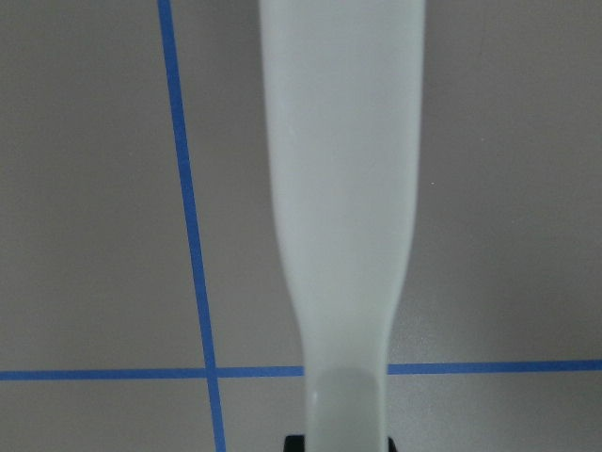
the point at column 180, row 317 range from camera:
39 centimetres
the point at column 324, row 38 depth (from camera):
12 centimetres
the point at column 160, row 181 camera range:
36 centimetres
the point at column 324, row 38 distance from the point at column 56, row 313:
39 centimetres
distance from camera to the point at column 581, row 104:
32 centimetres
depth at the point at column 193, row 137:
35 centimetres
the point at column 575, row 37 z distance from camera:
31 centimetres
